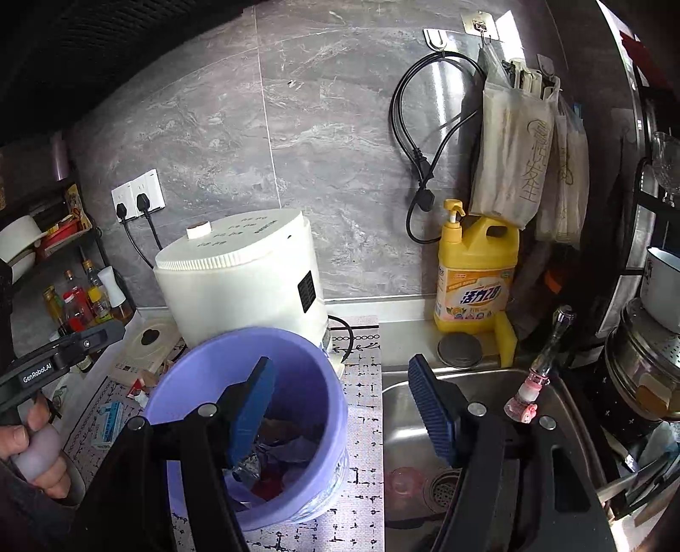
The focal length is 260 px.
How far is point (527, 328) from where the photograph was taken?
417mm

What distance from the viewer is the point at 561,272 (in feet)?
1.156

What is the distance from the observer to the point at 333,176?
1.323 ft

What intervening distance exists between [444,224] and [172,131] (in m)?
0.532

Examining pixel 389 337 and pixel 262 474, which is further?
pixel 389 337

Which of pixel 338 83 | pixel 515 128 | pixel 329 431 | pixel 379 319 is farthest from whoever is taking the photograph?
pixel 379 319

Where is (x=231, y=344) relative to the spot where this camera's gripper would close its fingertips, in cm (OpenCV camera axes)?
(-11.5, 1.9, 12.5)

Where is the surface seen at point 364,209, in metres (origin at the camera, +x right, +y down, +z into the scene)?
(0.041, -0.140, 0.428)

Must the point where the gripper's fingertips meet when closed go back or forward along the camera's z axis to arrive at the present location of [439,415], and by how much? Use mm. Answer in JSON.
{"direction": "back", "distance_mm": 52}

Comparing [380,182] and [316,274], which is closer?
[316,274]

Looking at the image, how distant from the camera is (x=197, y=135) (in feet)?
1.205

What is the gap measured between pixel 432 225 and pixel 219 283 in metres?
0.354

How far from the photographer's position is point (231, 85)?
31.8cm

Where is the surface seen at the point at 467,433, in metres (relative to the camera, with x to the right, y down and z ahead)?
(0.041, 0.045, 0.067)

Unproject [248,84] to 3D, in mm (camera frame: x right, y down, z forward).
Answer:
(-155, -352, 319)

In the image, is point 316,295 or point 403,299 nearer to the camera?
point 316,295

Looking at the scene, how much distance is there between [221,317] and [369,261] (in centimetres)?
29.4

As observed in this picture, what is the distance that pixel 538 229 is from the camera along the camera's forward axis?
1.094 feet

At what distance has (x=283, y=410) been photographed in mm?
298

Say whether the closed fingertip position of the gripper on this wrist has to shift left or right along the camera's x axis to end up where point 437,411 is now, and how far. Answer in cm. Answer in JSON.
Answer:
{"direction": "right", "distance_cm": 3.3}

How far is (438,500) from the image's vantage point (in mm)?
293

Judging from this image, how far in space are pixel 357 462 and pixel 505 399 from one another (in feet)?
0.971

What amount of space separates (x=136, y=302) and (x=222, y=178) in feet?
1.571

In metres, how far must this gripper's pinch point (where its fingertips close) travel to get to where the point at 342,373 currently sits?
0.301

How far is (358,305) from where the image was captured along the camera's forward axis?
1.697 ft

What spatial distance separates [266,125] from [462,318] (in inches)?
18.73

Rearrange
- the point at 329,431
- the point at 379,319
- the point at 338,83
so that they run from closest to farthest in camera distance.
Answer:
the point at 329,431
the point at 338,83
the point at 379,319
